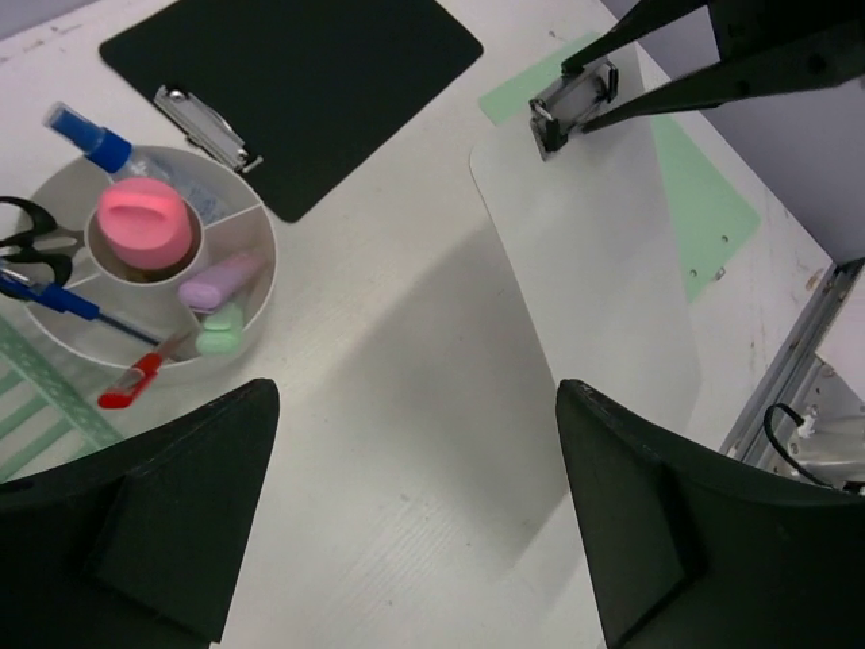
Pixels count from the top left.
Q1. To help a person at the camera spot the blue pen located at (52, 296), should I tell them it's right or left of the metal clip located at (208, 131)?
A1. left

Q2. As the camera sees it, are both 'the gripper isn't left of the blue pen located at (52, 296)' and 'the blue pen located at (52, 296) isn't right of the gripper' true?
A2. yes

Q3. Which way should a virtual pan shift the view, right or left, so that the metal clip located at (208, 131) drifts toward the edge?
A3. right

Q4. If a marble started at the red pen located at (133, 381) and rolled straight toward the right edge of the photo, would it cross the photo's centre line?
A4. yes

